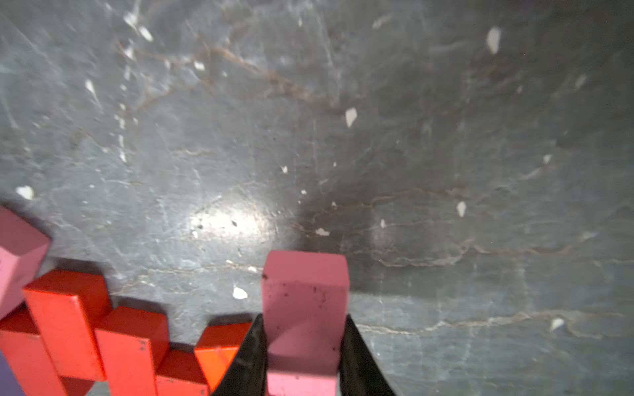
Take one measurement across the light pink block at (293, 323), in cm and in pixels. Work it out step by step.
Physical size ≈ 3.0 cm
Endpoints: (264, 323), (345, 323)
Size in pixels = 345 - 264 = 81 px
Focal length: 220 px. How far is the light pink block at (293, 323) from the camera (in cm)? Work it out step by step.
Depth = focal length * physical size / size in pixels = 220 * 3.0 / 81 = 8.1 cm
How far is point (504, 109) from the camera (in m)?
0.080
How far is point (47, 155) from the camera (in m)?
0.100
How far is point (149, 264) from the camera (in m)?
0.115
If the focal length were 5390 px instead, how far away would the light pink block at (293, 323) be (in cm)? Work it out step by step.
Depth = focal length * physical size / size in pixels = 5390 * 3.0 / 81 = 199.6 cm
